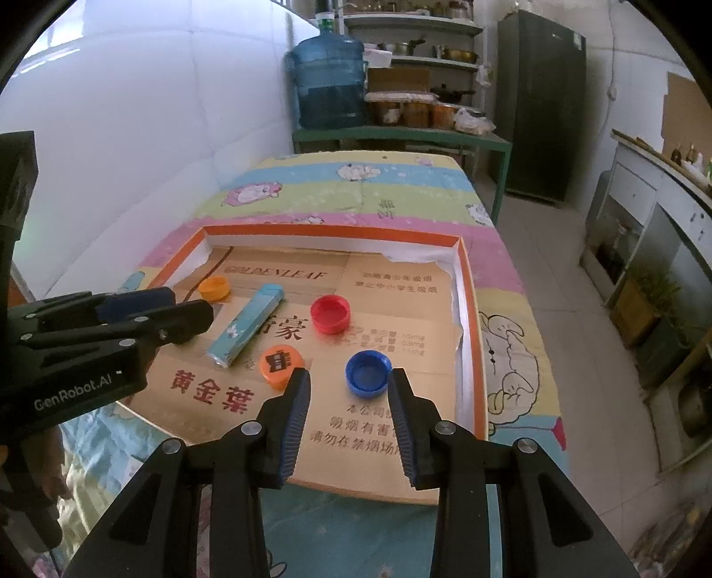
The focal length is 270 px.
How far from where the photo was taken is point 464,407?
158 mm

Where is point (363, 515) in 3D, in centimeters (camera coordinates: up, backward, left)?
(-11.7, -11.9, -0.7)

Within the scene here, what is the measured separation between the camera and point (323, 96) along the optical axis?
79.0 cm

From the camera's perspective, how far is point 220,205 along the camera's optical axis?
425 mm

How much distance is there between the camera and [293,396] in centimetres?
9.6

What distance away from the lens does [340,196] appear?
0.40m

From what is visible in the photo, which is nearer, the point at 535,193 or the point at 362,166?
the point at 362,166

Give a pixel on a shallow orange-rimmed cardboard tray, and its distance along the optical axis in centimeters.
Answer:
[469,312], 19.2 centimeters

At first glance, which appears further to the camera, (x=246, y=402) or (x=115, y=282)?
(x=115, y=282)

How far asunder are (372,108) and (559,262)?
1.15m

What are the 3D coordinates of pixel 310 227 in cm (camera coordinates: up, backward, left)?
(7.9, -27.5, 4.2)

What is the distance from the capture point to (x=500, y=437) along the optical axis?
14.5 cm

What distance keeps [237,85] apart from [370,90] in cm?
56.6

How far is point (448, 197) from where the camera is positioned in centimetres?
39.3

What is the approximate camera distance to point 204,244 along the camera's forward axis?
0.30m

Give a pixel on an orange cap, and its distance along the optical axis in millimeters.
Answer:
(280, 364), 177 millimeters

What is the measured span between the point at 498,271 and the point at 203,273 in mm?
322

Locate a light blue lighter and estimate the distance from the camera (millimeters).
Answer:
(247, 326), 199 millimeters

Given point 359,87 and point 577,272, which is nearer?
point 359,87

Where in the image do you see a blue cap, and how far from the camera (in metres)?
(368, 371), 0.177 metres

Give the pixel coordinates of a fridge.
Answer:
(541, 102)

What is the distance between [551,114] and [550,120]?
5.2 centimetres

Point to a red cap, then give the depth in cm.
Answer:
[330,314], 21.0 cm
